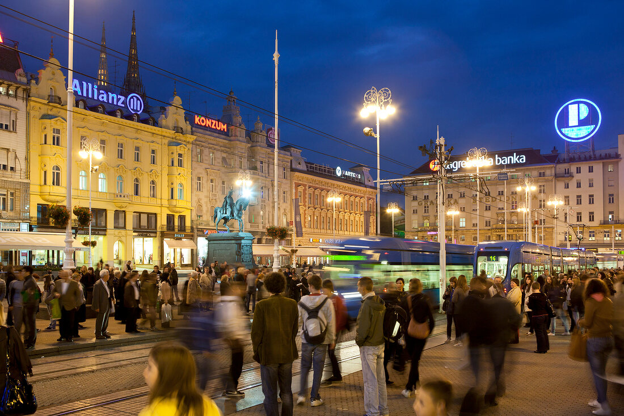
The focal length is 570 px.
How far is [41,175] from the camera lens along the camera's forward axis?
148 feet

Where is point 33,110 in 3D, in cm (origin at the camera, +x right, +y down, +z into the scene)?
(-2197, -771, 4484)

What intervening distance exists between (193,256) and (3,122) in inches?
874

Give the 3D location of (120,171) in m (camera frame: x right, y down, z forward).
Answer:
(-17.63, -3.34, 52.28)

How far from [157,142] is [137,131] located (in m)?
2.69

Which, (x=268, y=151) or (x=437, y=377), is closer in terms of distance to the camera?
(x=437, y=377)

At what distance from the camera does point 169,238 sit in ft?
183

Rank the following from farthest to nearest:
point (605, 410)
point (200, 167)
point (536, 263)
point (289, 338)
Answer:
1. point (200, 167)
2. point (536, 263)
3. point (605, 410)
4. point (289, 338)

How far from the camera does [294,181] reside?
73.9m

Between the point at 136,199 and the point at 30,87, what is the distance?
14.0 metres

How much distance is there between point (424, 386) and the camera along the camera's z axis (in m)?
3.27

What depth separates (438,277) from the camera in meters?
25.0

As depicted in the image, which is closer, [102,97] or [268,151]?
[102,97]

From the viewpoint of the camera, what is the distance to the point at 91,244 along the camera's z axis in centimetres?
3588

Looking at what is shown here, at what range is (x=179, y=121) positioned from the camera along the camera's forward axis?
58.8 meters

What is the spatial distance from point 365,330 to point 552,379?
4.65 m

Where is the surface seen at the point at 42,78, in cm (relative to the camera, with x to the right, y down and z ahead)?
(-2179, -1045, 4588)

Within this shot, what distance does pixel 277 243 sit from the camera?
31.3 m

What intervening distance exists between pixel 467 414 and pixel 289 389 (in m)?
2.09

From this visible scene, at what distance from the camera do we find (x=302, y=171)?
246 ft

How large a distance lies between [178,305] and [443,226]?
11.2m

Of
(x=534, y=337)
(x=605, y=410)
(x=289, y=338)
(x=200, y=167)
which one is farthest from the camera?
(x=200, y=167)
